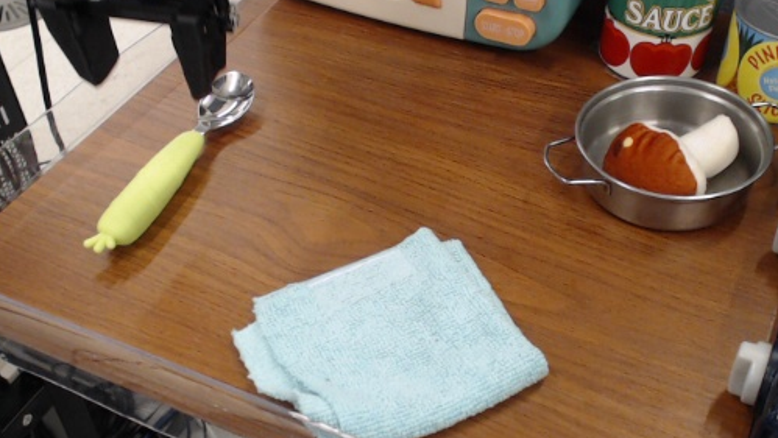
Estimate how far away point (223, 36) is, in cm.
45.7
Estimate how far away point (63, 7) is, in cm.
43.6
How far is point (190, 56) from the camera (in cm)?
43.9
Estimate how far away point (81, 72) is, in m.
0.466
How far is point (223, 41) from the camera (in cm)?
45.9
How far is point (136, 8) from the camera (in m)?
0.436
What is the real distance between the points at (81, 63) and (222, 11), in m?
0.083
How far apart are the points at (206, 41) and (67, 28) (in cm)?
6.8
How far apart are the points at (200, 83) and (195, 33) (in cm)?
3.1
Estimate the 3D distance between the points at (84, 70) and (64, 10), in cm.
3.6
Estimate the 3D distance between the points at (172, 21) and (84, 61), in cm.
6.2
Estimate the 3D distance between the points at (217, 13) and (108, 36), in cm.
8.1
